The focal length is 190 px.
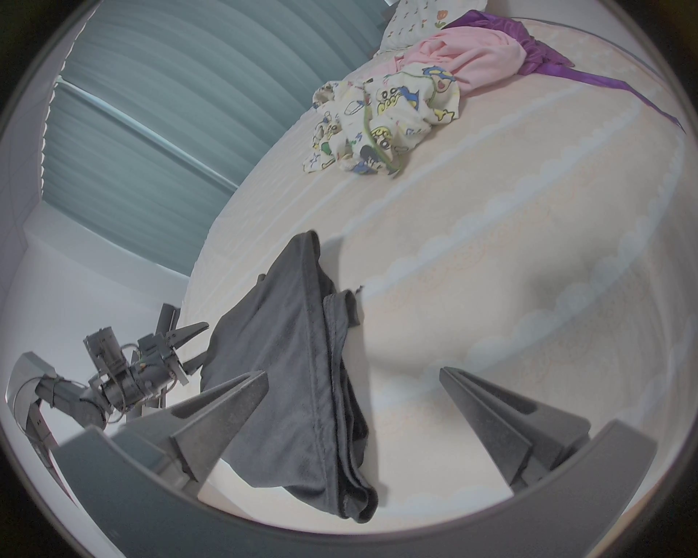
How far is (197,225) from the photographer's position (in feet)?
5.013

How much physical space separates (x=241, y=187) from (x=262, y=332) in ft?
3.703

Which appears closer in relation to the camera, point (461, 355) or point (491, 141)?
point (461, 355)

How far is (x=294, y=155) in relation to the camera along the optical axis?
1.545ft

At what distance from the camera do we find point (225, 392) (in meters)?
0.063

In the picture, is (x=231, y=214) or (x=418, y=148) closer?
(x=418, y=148)

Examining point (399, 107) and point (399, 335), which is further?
point (399, 107)

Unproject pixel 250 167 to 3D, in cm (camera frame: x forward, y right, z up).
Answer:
(128.2, -79.1, 90.7)

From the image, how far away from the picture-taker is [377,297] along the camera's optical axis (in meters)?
0.142

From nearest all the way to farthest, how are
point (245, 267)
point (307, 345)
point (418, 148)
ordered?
point (307, 345) < point (418, 148) < point (245, 267)

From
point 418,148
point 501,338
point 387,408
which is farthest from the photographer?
point 418,148

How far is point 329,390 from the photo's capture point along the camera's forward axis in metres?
0.114

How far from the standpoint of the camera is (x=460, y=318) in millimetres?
100

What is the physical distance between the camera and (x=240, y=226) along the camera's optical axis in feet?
1.688

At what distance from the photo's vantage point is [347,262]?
0.572ft

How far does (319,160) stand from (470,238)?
0.921ft

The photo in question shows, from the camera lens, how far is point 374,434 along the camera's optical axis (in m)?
0.102

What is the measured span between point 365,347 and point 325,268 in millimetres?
92

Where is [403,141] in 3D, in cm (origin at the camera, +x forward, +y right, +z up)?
(16.3, 5.7, 14.1)

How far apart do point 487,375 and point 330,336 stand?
0.105 meters

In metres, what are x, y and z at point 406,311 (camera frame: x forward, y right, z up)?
(0.124, 0.039, -0.022)

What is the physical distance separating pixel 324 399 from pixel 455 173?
0.663ft
